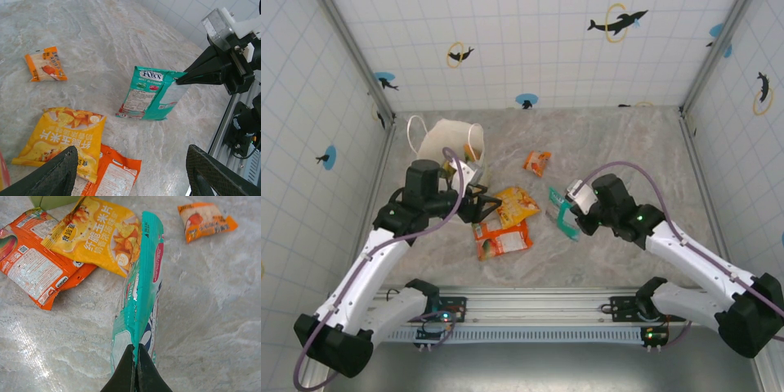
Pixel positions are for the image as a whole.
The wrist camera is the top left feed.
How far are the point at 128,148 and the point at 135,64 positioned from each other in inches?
10.31

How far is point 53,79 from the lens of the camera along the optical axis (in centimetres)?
37.3

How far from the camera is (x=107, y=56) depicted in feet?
1.575

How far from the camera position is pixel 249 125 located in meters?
0.440

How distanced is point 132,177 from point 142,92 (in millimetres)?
161

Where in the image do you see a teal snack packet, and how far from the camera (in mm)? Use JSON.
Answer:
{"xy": [151, 94], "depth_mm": 300}

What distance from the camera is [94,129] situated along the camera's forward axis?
31.7 centimetres

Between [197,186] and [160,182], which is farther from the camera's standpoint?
[160,182]

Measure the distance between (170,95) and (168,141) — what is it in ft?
0.447

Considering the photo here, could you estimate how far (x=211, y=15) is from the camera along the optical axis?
7.82 inches

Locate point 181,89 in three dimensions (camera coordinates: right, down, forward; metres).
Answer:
(0.099, -0.018, 0.306)

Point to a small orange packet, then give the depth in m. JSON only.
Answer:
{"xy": [46, 64], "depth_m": 0.374}

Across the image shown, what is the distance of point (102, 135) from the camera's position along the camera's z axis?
34.8 centimetres

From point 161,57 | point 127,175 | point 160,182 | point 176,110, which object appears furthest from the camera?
point 161,57

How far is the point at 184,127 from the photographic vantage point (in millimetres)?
426

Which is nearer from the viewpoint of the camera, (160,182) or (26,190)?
(26,190)

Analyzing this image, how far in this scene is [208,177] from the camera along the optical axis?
0.069 meters

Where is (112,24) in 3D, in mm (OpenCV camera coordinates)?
(-64, -266, 572)

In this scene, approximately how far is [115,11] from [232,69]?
530mm
